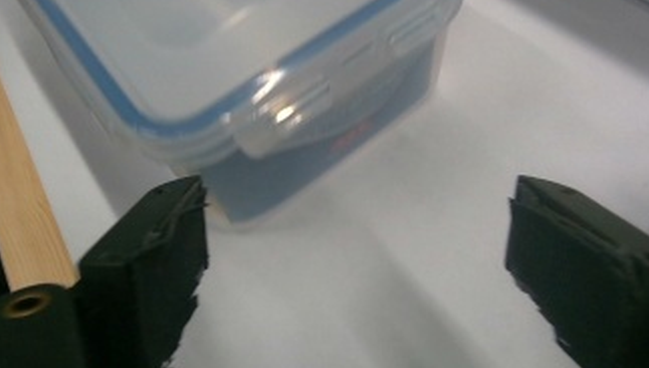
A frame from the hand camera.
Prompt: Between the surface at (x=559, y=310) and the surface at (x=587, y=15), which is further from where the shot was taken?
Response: surface at (x=587, y=15)

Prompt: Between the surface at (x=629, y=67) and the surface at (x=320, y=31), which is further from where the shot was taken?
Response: surface at (x=629, y=67)

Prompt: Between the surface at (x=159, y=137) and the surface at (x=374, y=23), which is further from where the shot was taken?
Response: surface at (x=374, y=23)

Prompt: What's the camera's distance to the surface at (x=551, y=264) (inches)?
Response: 3.2

